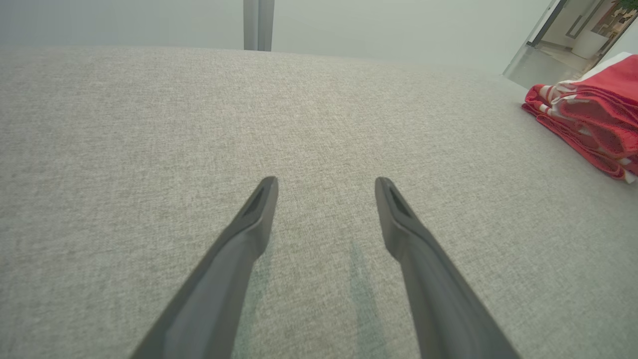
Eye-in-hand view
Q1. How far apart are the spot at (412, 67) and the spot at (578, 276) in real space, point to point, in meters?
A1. 0.313 m

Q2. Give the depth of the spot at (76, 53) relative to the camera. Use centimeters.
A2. 20.1 cm

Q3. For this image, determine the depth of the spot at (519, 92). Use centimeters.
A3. 39.1 cm

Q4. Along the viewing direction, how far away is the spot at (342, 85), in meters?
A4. 0.258 m

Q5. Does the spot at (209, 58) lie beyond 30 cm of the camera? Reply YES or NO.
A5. NO

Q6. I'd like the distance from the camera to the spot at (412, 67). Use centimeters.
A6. 36.3 cm

